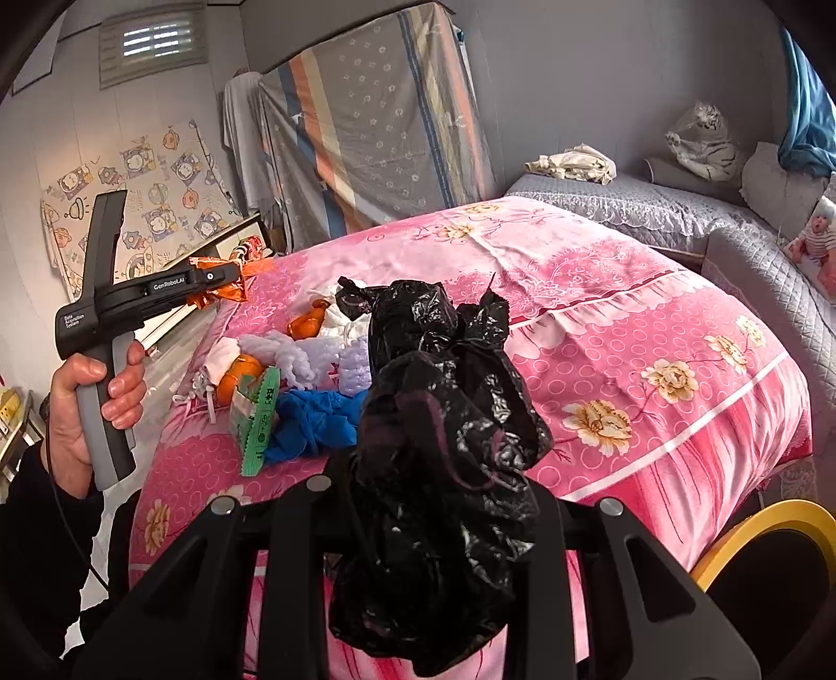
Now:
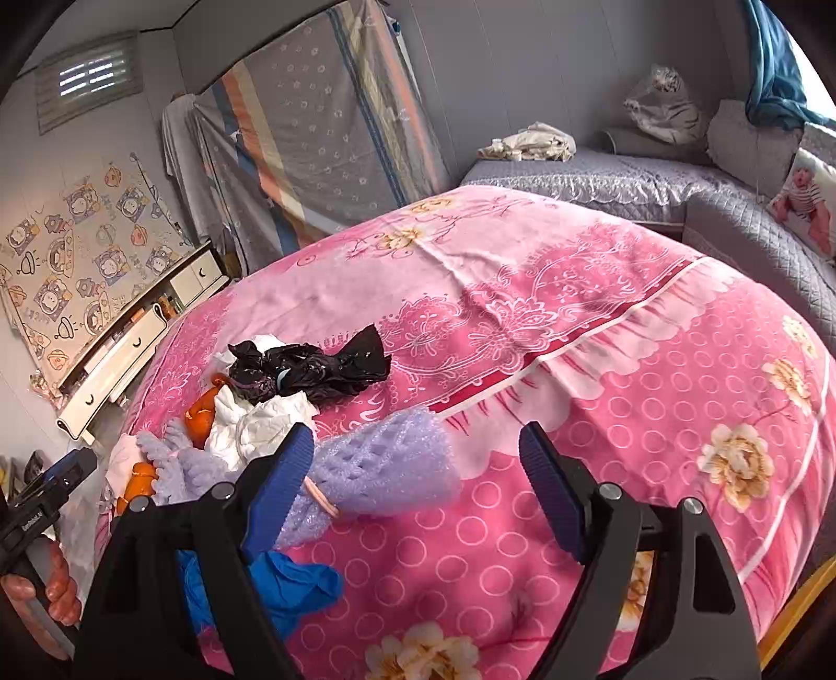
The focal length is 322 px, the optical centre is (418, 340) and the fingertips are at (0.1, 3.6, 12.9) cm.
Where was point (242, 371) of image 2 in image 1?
[348, 295]
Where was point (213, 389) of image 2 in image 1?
[316, 309]
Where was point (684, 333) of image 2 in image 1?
[650, 311]
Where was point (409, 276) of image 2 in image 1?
[464, 257]
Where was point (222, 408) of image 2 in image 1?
[332, 316]
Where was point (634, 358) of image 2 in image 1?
[610, 319]
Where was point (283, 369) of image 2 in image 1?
[379, 298]
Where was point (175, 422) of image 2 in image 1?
[276, 332]
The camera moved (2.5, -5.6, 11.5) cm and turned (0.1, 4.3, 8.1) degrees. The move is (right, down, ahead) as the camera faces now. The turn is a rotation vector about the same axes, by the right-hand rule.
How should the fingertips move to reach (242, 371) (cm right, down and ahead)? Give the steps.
Match in image 1: (348, 295)
Lens distortion: too large to triangulate
Estimated depth ≈ 20.8 cm
Right of the camera ≈ -12.8 cm
Down from the camera ≈ 2.3 cm
Offset = (right, down, depth) − fingertips = (-12.8, 2.3, 20.8) − (0.1, 3.6, 12.9) = (-12.9, -1.3, 7.9) cm
Between the fingers? no
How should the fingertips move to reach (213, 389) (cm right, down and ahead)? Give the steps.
Match in image 1: (316, 309)
Lens distortion: too large to triangulate
Estimated depth ≈ 22.2 cm
Right of the camera ≈ -16.7 cm
Down from the camera ≈ 4.0 cm
Offset = (right, down, depth) − fingertips = (-16.7, 4.0, 22.2) − (0.1, 3.6, 12.9) = (-16.8, 0.4, 9.3) cm
Between the fingers? no
